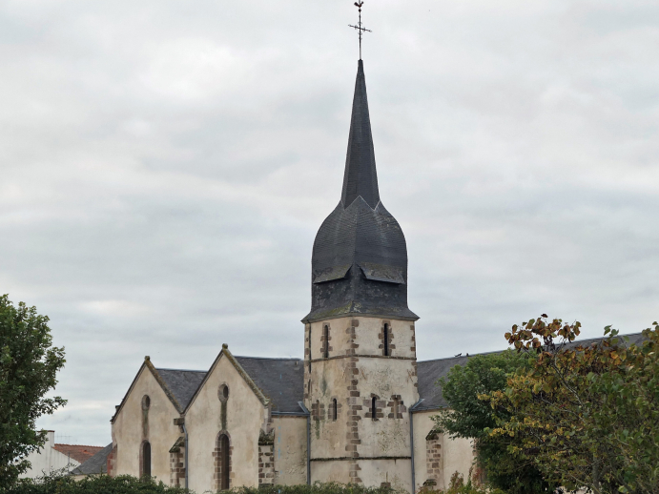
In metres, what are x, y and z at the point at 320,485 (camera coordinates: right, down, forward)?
(-0.34, 9.39, 37.11)

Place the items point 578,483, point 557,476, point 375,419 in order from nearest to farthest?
point 578,483, point 557,476, point 375,419

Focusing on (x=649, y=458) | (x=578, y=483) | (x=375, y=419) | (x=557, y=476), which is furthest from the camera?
(x=375, y=419)

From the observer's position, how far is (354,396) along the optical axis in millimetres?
40491

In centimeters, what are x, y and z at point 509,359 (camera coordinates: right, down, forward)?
(617, 384, 3225)

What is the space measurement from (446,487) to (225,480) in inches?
392

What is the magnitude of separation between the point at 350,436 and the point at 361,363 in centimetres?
320

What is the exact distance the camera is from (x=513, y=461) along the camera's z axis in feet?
94.1

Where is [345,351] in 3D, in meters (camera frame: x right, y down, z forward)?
(0.71, 4.55, 41.14)

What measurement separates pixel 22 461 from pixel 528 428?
16305 mm

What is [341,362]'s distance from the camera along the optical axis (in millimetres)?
41302

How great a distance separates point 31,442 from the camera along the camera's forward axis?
29.5 meters

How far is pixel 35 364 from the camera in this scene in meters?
30.6

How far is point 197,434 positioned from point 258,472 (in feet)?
17.1

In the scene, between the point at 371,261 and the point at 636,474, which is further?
the point at 371,261

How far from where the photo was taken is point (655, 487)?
1479 cm

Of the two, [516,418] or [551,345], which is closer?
[551,345]

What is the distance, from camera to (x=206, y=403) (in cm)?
4345

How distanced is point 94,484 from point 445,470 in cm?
1472

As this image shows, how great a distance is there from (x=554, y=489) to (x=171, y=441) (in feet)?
73.9

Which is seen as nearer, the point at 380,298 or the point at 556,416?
the point at 556,416

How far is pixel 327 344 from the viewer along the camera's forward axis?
139 ft

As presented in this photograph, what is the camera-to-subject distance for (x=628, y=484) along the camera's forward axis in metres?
15.2
